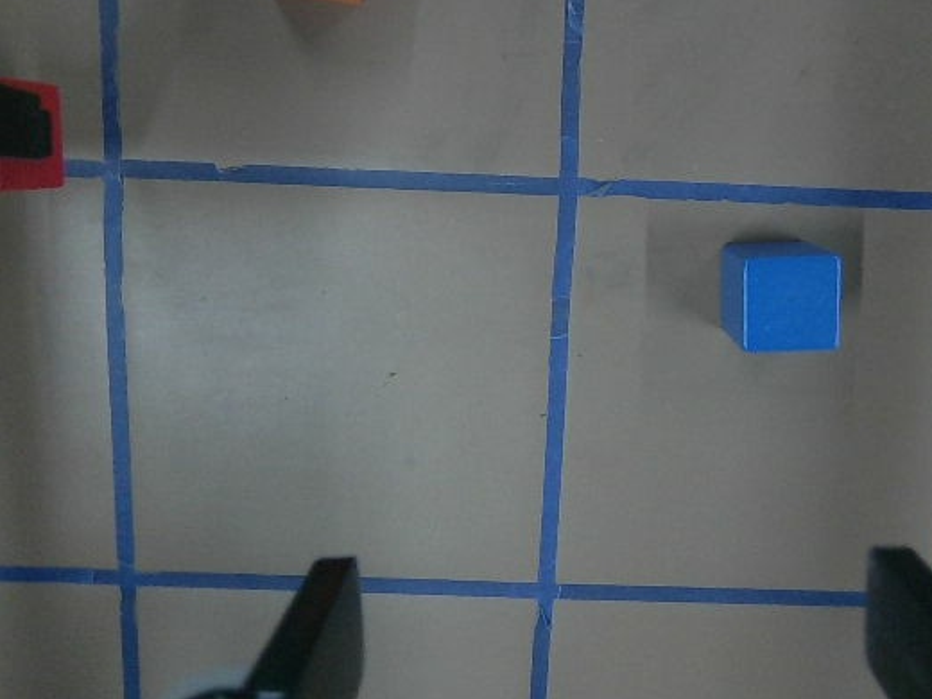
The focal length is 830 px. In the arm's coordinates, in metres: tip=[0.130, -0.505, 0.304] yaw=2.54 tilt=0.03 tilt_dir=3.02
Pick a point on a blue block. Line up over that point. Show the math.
Blue block: at (784, 284)
Going straight down, the gripper lands at: (557, 320)
Gap right in the picture ≈ 0.111 m
Gap up in the picture ≈ 0.023 m
Picture right, in the arm's axes = (cos(yaw), sin(yaw)) = (cos(2.54), sin(2.54)) = (-0.824, 0.566)
Picture up, in the arm's axes = (-sin(yaw), cos(yaw)) = (-0.566, -0.824)
Move = gap right × picture right + gap up × picture up = 0.111 × (-0.824, 0.566) + 0.023 × (-0.566, -0.824) = (-0.104, 0.044) m
New position = tip + move = (0.130, -0.505) + (-0.104, 0.044) = (0.026, -0.461) m
Distance to move = √((-0.104)² + 0.044²) = 0.113 m
Lined up before the move (within 0.02 m)? 0.113 ≥ 0.02, so no
